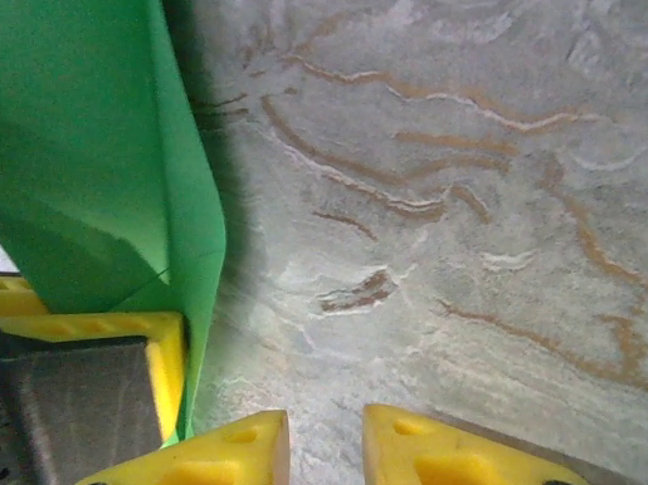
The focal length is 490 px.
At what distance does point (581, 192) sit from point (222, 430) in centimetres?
6.6

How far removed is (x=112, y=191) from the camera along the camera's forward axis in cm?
14.7

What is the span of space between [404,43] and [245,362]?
10.3 centimetres

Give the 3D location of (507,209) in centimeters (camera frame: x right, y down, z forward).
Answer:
(2.9, -0.5, 7.8)

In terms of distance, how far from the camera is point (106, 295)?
157mm

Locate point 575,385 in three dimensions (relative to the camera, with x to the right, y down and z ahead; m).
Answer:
(0.039, 0.022, 0.076)

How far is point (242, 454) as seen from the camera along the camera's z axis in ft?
0.236

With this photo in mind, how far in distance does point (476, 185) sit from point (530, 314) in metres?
0.023

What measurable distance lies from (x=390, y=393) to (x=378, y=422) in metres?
0.025

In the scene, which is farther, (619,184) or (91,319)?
(91,319)

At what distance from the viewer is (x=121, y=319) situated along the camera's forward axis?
139mm

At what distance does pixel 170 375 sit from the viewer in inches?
5.54

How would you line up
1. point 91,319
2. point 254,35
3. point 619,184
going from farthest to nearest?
point 91,319 > point 254,35 > point 619,184

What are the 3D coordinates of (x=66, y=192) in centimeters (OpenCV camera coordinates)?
(-7.7, -1.5, 14.5)

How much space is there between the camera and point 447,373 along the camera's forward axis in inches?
3.70

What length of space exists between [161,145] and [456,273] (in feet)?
0.313

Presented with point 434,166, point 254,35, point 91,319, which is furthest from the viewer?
point 91,319

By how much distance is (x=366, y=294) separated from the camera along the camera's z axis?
105mm

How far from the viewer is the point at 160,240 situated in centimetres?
15.3

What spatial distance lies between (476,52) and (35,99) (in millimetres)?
120

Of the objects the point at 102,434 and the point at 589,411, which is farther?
the point at 102,434

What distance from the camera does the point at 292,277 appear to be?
4.80 inches

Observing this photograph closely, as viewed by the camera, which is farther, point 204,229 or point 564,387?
point 204,229
